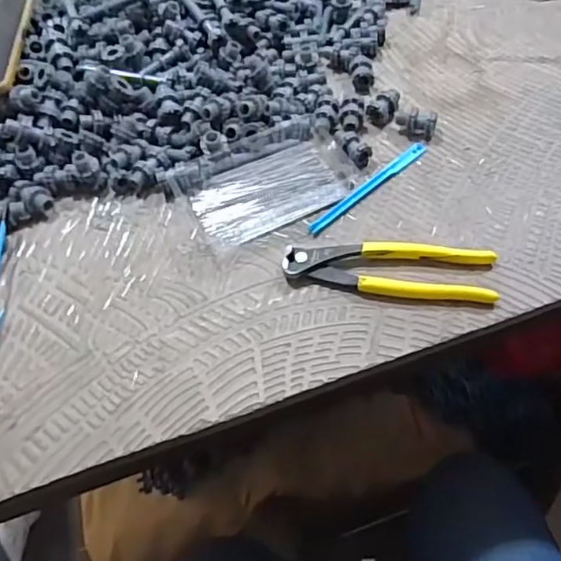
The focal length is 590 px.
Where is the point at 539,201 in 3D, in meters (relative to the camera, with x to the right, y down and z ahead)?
(0.224, -0.068, 0.479)

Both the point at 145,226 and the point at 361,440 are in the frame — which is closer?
the point at 145,226

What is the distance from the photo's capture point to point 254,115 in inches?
21.34

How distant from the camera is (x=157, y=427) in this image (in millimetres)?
424

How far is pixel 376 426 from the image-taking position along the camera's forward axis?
0.938 metres

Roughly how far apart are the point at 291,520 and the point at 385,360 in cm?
62.1

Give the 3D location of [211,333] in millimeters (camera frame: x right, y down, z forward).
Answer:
(-50, 39, 459)

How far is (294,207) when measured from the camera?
512 millimetres

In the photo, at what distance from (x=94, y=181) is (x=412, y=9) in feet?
1.315

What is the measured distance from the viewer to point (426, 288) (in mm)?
447

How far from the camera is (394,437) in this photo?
928 millimetres

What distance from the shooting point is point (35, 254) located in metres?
0.527

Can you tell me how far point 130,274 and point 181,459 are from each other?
1.284 ft

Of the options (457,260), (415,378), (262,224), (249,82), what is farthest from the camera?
(415,378)

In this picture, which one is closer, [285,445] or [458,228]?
[458,228]

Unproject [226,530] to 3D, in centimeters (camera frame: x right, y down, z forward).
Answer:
(-7.7, 38.6, 94.9)

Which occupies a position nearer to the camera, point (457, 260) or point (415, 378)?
point (457, 260)

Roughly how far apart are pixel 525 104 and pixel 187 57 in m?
0.344

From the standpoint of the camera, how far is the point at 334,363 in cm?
42.9

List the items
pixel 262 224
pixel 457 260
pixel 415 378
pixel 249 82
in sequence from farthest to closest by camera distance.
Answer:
pixel 415 378 → pixel 249 82 → pixel 262 224 → pixel 457 260

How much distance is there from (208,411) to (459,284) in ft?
0.688

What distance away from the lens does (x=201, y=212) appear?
52.3 cm

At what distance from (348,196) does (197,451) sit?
47.1 cm
